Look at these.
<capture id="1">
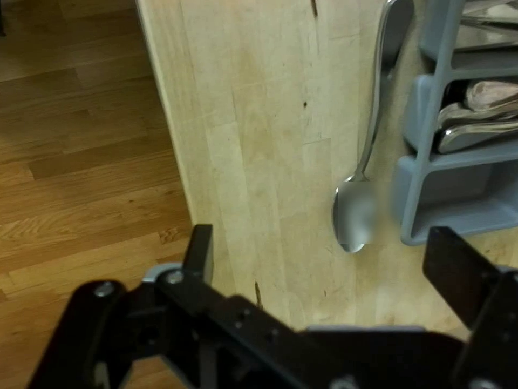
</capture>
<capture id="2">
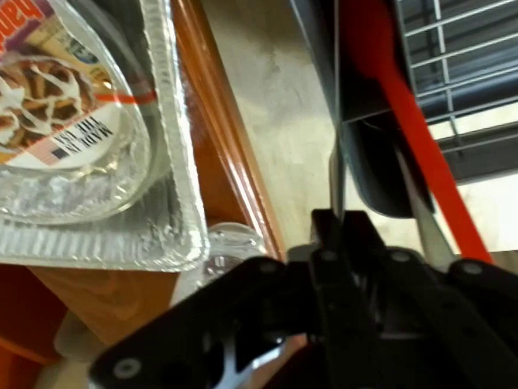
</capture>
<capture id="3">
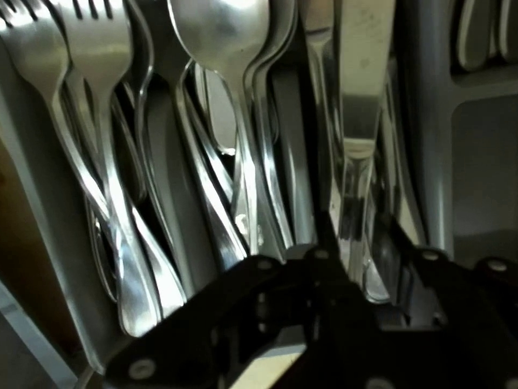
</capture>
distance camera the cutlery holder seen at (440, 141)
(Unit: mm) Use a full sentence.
Judging by eye, the cutlery holder seen at (440, 141) is 167 millimetres from the camera.
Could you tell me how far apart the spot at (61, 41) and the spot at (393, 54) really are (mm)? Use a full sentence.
Taking depth into account, the spot at (61, 41) and the spot at (393, 54) are 138 millimetres apart.
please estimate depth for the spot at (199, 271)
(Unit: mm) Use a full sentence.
Along the camera's viewing axis, the spot at (199, 271) is 200 millimetres out.
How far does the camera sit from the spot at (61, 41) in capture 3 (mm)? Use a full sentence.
The range from the camera to the spot at (61, 41) in capture 3 is 158 millimetres.
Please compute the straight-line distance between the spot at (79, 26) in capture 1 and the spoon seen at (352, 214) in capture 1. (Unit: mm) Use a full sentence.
As the crow flies, the spot at (79, 26) in capture 1 to the spoon seen at (352, 214) in capture 1 is 932 millimetres.
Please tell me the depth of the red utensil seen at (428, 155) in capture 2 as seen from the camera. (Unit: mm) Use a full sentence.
From where the picture was taken, the red utensil seen at (428, 155) in capture 2 is about 271 millimetres away.
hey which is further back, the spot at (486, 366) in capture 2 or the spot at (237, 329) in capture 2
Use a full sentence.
Between the spot at (237, 329) in capture 2 and the spot at (486, 366) in capture 2, the one that lies farther from the camera is the spot at (237, 329) in capture 2.
